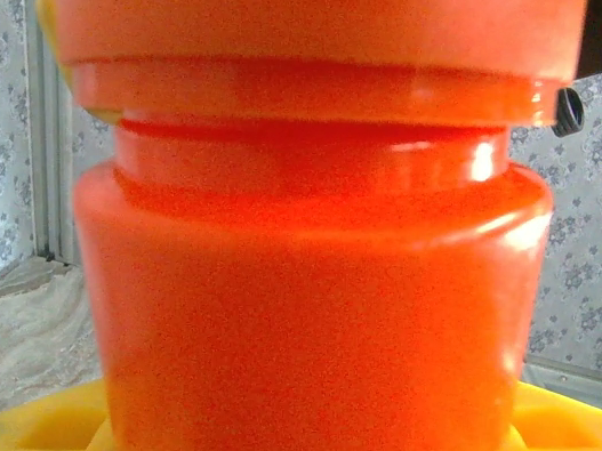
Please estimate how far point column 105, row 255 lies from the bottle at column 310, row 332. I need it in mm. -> Roughly 24 mm
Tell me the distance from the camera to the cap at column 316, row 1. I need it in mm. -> Roughly 40 mm
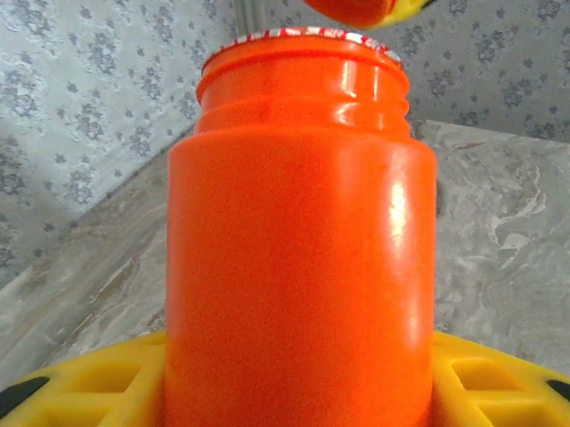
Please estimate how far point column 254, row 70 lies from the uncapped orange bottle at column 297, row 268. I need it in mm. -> Roughly 32 mm
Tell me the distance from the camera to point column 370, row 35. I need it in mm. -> Roughly 595 mm
